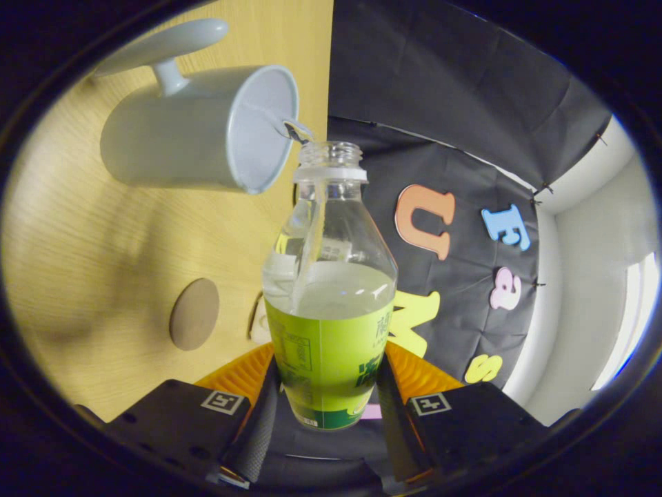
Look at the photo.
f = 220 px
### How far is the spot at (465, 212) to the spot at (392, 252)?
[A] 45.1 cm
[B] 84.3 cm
A

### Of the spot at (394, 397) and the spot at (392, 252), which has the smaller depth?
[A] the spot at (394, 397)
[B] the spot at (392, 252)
A

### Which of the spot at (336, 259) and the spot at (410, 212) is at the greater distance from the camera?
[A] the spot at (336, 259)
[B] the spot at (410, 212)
B

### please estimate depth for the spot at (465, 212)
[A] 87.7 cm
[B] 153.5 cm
A

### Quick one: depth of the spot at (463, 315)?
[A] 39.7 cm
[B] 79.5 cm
B

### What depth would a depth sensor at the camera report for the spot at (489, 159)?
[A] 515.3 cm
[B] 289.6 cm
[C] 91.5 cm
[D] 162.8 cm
C

